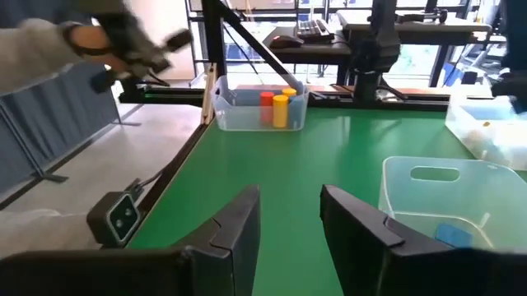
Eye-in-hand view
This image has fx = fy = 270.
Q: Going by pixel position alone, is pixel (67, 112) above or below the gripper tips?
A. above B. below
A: A
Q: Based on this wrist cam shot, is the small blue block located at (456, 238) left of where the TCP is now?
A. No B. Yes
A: A
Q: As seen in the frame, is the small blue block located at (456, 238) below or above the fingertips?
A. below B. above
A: A
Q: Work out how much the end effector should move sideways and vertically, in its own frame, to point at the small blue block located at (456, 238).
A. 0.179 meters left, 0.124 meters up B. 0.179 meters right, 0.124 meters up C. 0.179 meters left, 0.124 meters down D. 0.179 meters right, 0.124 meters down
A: D
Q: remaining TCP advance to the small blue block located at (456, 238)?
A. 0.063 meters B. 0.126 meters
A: B
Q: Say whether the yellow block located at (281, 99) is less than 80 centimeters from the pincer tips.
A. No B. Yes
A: B
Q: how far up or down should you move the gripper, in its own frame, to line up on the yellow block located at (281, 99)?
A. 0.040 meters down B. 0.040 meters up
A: A
